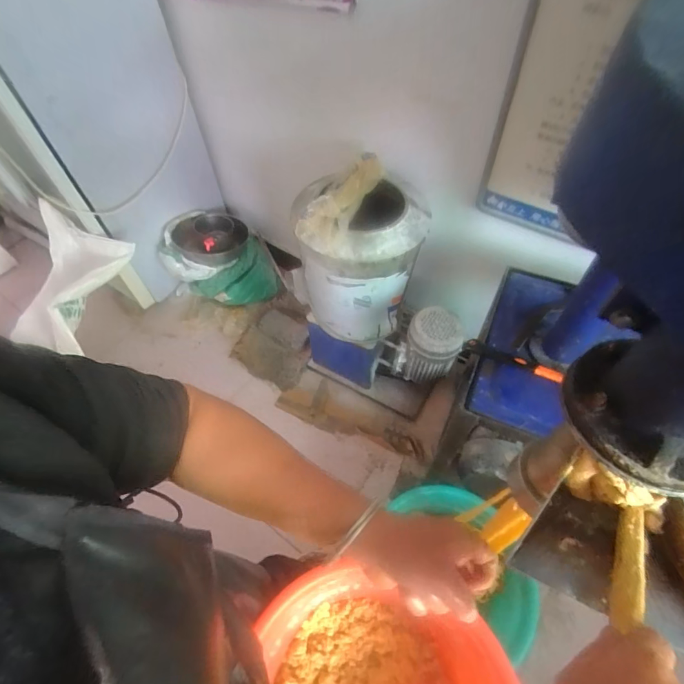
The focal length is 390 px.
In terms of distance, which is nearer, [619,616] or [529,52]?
[619,616]

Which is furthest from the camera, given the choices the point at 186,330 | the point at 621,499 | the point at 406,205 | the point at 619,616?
the point at 186,330

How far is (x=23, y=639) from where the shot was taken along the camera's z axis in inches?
6.02

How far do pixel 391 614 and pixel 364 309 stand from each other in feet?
2.393

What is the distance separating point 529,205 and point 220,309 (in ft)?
4.712

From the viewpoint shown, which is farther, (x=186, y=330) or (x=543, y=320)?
(x=186, y=330)

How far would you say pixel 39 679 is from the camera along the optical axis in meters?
0.151

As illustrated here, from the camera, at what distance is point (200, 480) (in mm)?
332

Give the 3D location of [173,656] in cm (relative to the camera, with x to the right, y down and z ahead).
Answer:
(-8.8, 16.4, 20.3)

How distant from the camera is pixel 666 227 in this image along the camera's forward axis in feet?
0.840

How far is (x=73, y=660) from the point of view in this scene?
16.4 cm

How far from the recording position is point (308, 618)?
69.0cm

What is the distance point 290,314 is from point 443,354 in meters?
0.835

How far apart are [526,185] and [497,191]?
0.070 m

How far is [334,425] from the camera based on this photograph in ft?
4.808

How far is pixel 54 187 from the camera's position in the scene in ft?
4.668

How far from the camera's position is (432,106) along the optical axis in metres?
1.008

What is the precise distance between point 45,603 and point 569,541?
371 mm

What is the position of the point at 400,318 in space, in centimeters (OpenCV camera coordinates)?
(22.7, -9.2, 150.1)

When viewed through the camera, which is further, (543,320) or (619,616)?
(543,320)

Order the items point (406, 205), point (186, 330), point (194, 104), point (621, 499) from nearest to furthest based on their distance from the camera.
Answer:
point (621, 499) < point (406, 205) < point (194, 104) < point (186, 330)

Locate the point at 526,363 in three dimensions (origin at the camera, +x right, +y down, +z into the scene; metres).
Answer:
(0.369, 0.042, 0.779)

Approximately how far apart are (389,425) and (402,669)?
2.613 feet
